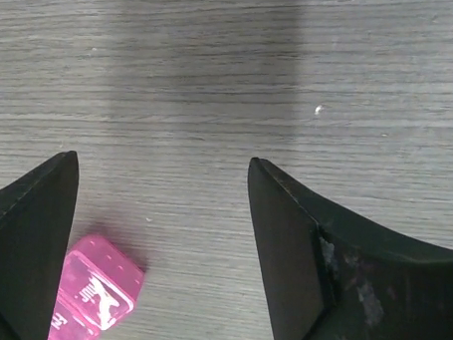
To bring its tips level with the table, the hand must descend 37 mm.
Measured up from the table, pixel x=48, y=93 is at 0 mm.
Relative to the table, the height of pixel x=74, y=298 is 23 mm.
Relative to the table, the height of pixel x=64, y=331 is 23 mm.
